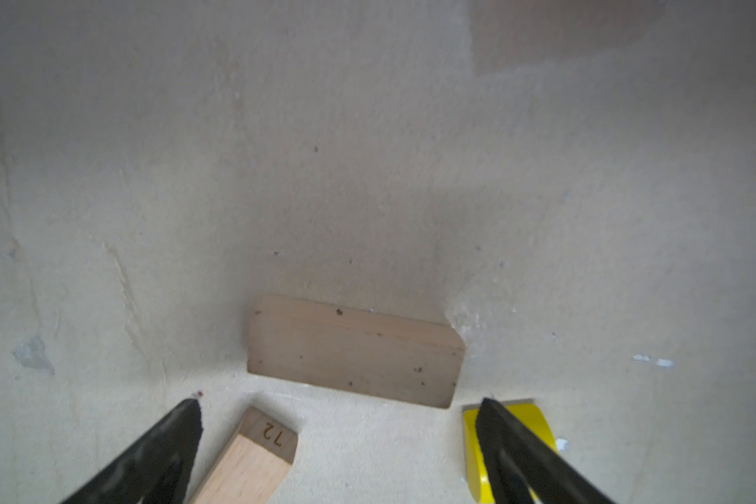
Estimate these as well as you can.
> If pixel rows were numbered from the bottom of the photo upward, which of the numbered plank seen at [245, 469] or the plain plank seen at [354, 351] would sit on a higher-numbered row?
The plain plank.
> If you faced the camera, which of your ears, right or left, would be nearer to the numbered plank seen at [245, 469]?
Right.
